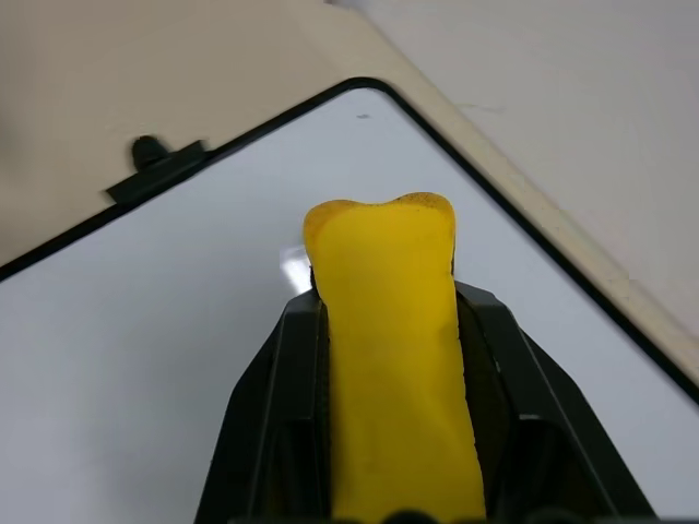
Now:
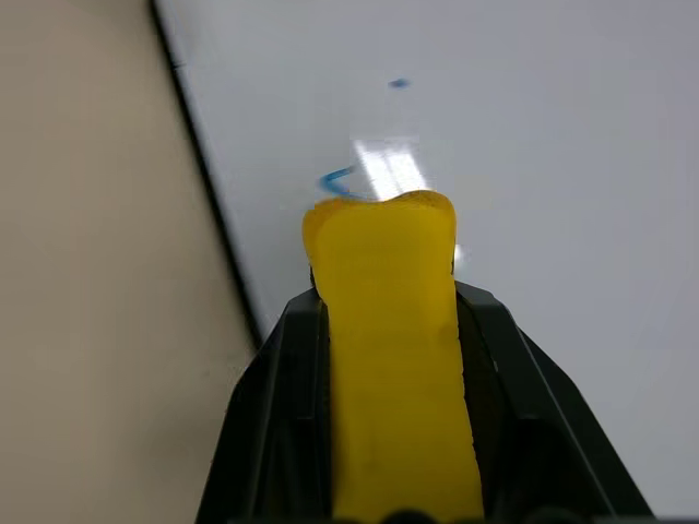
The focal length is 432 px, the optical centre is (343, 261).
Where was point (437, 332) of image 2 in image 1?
moved
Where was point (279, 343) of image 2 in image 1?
on the gripper
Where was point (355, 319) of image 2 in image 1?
moved
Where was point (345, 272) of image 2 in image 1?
moved
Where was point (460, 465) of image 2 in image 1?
moved
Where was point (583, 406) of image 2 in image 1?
on the gripper
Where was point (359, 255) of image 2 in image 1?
moved
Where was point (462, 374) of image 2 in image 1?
on the gripper
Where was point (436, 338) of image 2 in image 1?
moved
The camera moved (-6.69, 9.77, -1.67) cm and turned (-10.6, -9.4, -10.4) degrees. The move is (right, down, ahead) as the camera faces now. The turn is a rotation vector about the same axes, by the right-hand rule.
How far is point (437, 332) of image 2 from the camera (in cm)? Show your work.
Same point in image 1: it moved, so can't triangulate
Depth by eye ≈ 8.0 cm
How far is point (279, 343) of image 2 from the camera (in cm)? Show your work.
Same point in image 1: it moves with the camera, so can't triangulate
Depth by eye ≈ 7.3 cm
